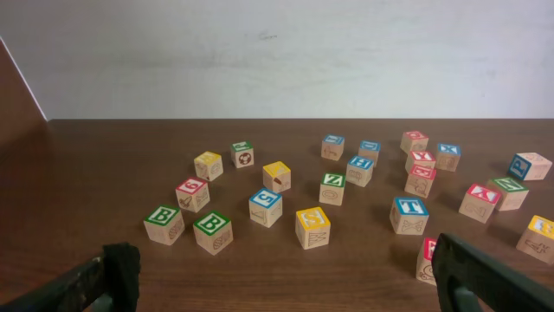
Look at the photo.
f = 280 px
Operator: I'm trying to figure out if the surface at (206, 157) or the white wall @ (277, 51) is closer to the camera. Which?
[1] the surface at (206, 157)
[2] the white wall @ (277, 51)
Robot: 1
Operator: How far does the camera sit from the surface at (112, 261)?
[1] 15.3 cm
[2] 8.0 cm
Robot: 2
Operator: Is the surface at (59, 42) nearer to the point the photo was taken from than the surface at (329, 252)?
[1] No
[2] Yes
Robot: 1
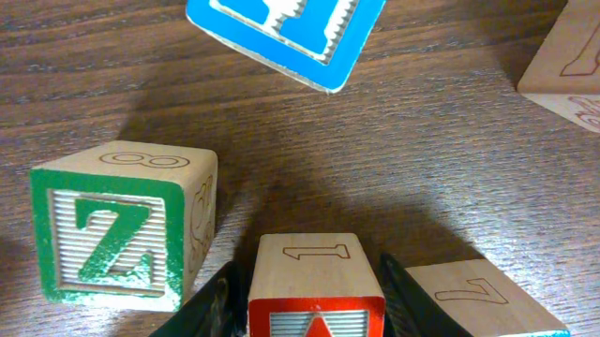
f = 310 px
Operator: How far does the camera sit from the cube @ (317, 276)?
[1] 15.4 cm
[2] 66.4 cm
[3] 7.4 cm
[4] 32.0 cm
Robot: 3
